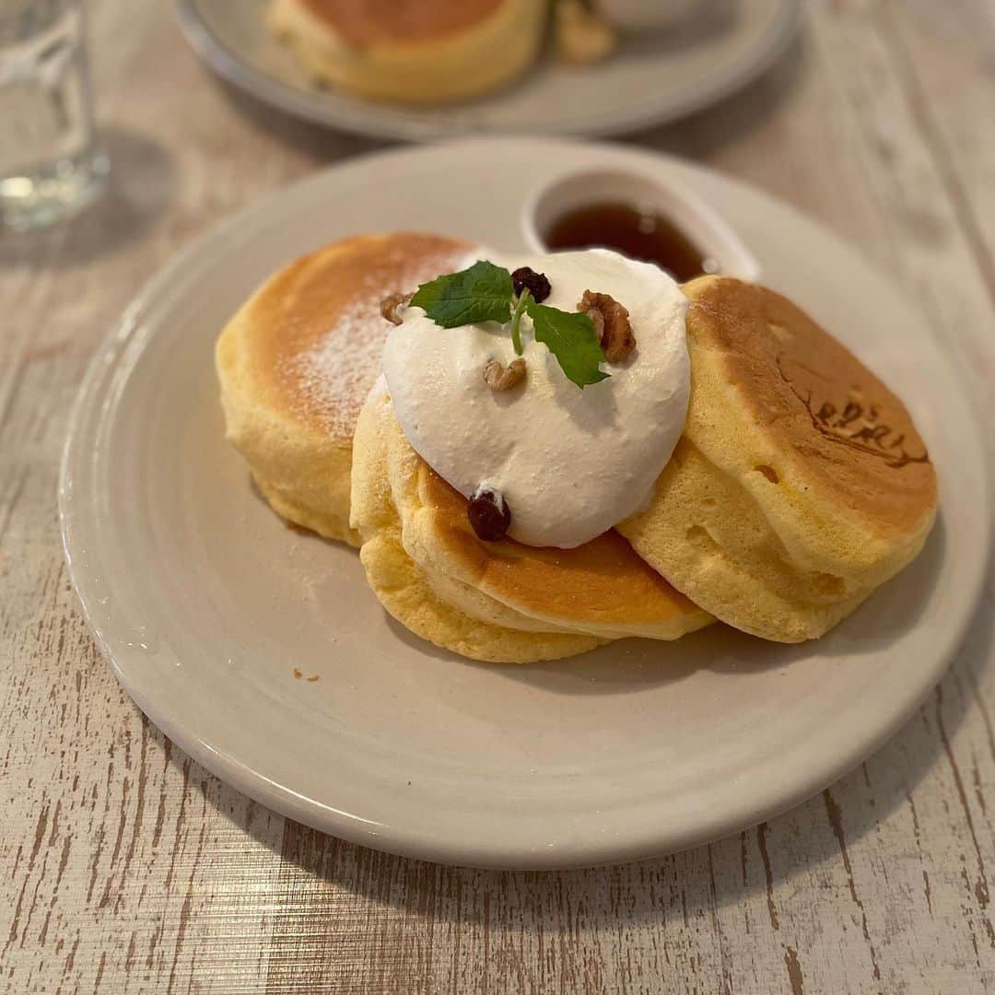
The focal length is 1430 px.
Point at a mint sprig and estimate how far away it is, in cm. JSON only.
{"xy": [505, 310], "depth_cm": 38.0}
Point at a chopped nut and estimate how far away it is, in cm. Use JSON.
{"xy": [609, 324], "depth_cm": 37.7}
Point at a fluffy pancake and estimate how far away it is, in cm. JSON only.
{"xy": [505, 565], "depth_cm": 38.1}
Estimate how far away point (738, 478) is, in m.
0.38
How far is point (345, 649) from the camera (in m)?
0.40
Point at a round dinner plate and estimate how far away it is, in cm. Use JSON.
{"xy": [429, 703], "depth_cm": 39.1}
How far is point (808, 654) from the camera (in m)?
0.40
